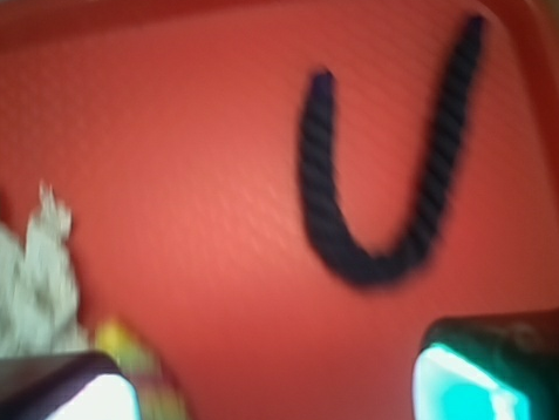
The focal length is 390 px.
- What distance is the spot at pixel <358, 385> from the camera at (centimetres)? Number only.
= 16.8
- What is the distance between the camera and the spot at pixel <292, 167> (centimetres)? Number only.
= 18.3
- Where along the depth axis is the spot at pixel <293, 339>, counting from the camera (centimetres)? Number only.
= 17.0
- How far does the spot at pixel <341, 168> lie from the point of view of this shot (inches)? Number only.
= 7.2
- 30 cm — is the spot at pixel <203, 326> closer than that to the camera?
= yes
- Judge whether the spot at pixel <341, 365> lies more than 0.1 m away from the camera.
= yes
